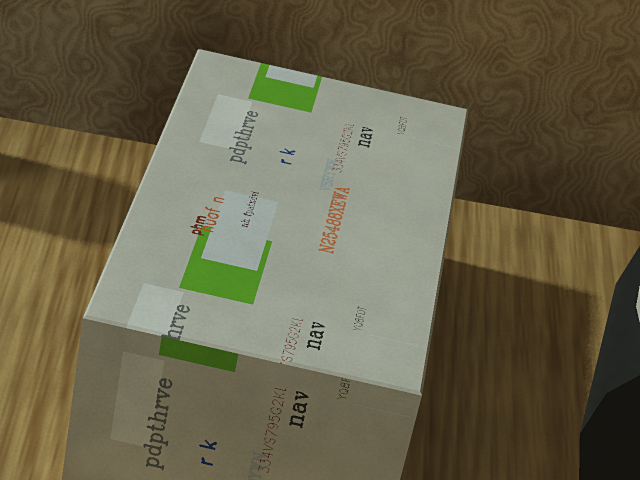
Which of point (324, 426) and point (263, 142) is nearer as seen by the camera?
point (324, 426)

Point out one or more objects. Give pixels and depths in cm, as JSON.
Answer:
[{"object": "box", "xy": [269, 285], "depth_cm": 57.8}]

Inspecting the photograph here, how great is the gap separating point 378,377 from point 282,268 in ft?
0.18

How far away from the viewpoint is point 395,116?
673 mm

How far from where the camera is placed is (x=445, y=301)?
699mm

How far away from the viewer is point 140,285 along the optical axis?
566 millimetres

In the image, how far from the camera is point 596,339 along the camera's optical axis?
0.70m

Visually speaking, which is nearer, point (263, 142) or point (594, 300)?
point (263, 142)

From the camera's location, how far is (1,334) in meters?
0.64

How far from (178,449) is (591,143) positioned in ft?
1.02

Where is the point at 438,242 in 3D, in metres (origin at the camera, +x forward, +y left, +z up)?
(0.612, -0.037, -0.001)

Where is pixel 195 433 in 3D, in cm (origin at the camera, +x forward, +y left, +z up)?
(56.7, 3.6, -5.7)

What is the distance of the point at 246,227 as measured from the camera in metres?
0.60

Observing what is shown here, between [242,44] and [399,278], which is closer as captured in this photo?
[399,278]

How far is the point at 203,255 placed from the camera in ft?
1.92

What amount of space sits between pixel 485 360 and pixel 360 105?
0.10 meters

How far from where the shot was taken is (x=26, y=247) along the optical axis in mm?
682

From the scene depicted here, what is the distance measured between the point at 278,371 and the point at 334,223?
0.249ft
